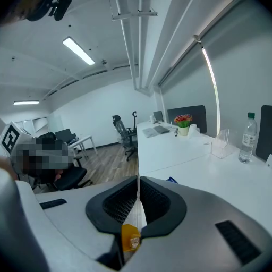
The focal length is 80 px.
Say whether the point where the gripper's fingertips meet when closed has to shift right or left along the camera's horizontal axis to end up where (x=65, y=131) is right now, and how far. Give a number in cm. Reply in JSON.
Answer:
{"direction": "left", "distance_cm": 213.0}

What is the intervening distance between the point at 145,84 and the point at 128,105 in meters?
1.022

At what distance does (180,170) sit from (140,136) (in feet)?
2.370

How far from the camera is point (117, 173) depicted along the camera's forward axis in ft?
5.155

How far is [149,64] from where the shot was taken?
141.1cm

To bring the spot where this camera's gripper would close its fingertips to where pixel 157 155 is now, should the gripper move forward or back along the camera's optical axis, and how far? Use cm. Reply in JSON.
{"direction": "forward", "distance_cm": 38.5}

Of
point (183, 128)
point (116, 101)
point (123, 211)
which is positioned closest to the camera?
point (123, 211)

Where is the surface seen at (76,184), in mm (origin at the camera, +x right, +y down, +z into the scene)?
(-836, 676, 864)

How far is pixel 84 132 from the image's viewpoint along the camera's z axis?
3319 mm

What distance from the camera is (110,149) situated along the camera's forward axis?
10.115 ft

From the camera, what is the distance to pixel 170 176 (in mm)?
300

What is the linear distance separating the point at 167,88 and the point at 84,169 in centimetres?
237.0

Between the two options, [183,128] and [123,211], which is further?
[183,128]

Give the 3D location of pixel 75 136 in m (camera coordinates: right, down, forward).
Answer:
(-2.072, 0.017, 2.382)

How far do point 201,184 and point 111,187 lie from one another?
0.316m

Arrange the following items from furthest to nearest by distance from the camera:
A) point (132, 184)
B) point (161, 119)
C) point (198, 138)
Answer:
point (161, 119)
point (198, 138)
point (132, 184)

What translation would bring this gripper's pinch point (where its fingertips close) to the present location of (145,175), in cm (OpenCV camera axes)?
(4.7, 12.7, 24.6)

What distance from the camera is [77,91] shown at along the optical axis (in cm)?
290.6

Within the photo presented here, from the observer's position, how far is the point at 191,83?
2.822ft

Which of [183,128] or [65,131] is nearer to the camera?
[183,128]

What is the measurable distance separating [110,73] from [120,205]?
3937 millimetres

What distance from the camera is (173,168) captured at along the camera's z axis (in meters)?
0.340

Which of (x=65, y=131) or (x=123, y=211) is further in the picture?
(x=65, y=131)

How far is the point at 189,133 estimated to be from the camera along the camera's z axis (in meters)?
0.592

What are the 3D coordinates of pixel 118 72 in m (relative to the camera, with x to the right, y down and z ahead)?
(-0.719, -2.626, 2.780)

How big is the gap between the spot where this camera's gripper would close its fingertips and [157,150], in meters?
0.483

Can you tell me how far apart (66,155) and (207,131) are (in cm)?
221.3
